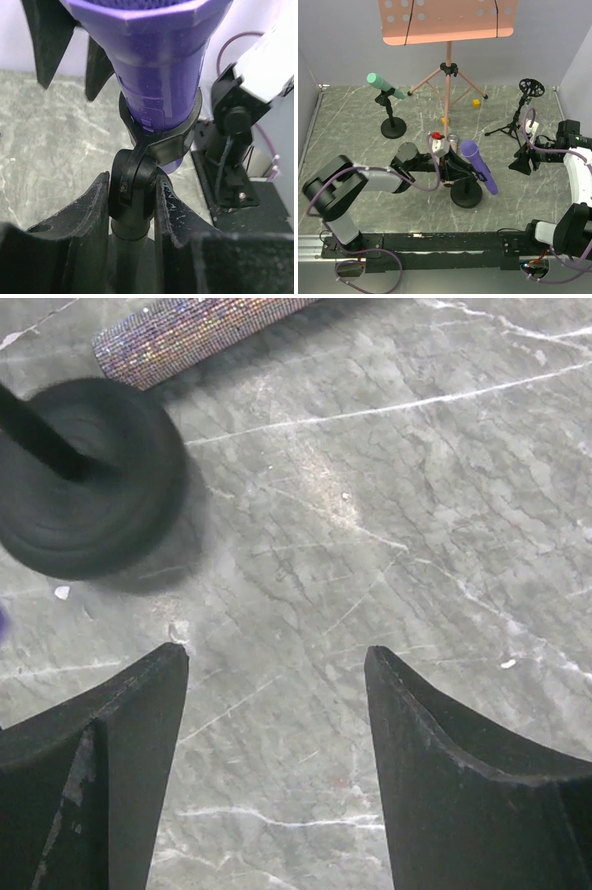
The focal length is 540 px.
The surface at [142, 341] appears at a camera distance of 30.0 centimeters.
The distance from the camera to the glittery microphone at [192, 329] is 29.8 centimeters.
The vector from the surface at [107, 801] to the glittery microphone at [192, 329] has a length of 27.8 centimeters.
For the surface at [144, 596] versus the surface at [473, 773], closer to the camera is the surface at [473, 773].
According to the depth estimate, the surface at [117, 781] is 9.6 centimeters from the camera.
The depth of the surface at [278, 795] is 29.7 centimeters.
